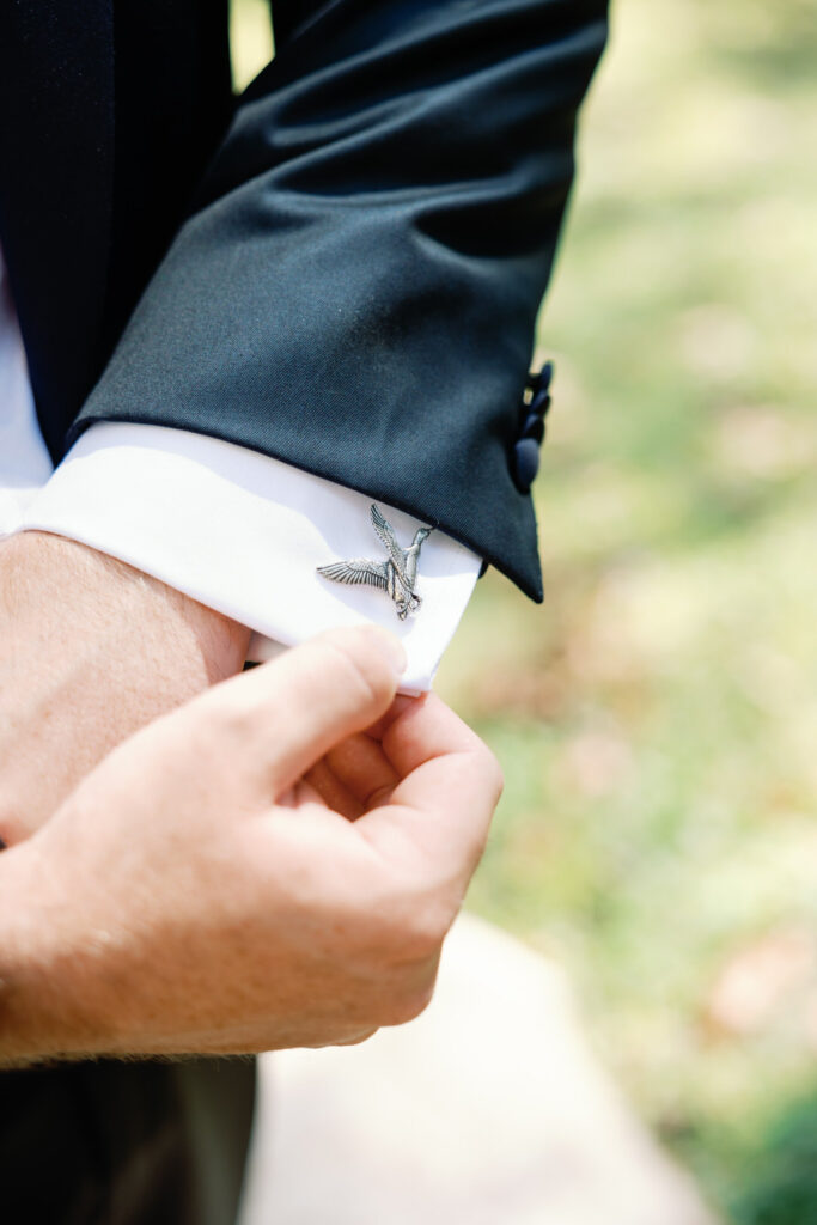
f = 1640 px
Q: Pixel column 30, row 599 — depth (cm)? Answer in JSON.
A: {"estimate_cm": 35.8}
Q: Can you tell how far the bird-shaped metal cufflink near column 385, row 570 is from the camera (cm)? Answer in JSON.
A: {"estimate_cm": 37.0}
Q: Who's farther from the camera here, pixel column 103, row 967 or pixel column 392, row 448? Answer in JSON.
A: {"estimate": "pixel column 392, row 448"}
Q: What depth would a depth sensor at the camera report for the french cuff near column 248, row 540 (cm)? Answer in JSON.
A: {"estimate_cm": 36.3}
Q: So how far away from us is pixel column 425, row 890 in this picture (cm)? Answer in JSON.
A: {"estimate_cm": 31.6}
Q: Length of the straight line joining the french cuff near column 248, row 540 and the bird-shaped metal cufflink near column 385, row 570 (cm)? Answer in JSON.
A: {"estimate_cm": 3.2}
